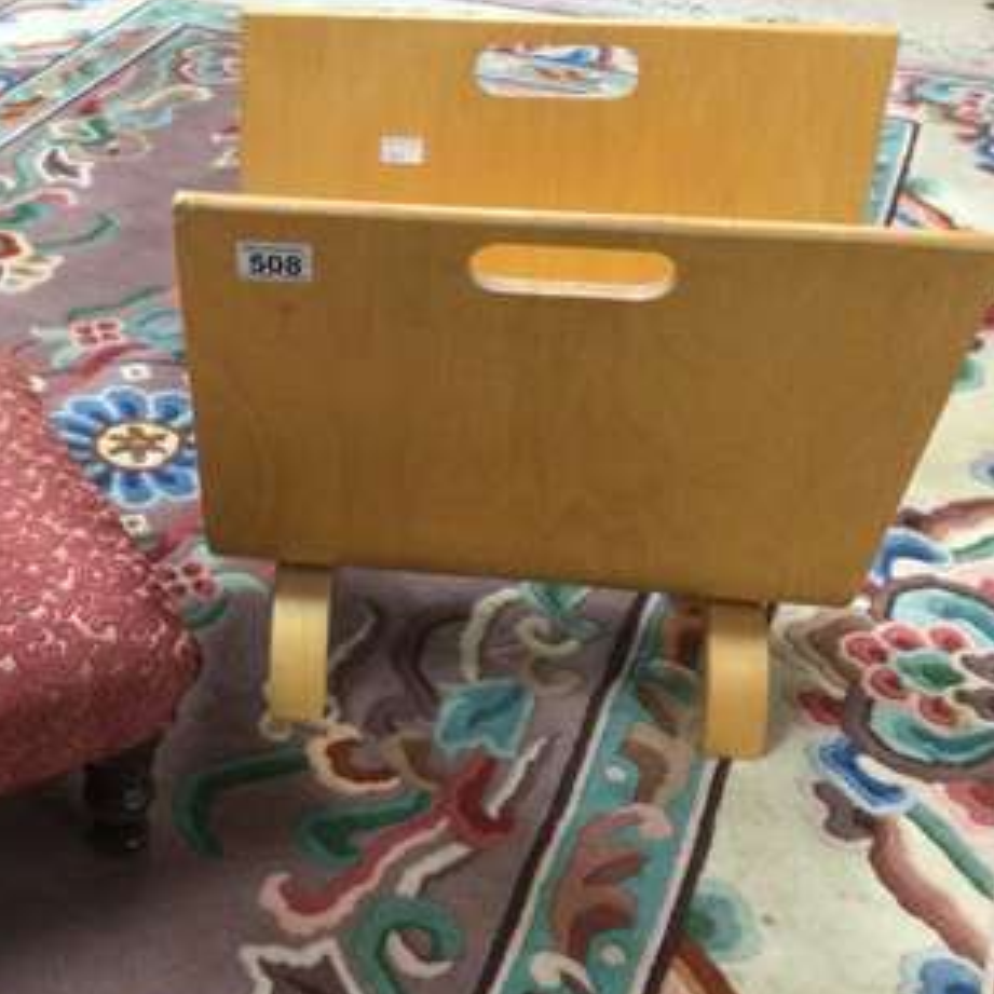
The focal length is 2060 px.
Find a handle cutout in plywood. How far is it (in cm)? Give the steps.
Location: (571, 273)
Endpoints: (471, 267), (675, 276)
Size in the image = √((675 − 471)² + (276 − 267)²) = 204 px
True size ≈ 11.3 cm
Depth = focal length × true size / size in the image = 2060 × 11.3 / 204 = 114.1 cm
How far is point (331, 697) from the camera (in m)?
1.058
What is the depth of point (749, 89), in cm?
105.7
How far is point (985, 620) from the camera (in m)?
1.104
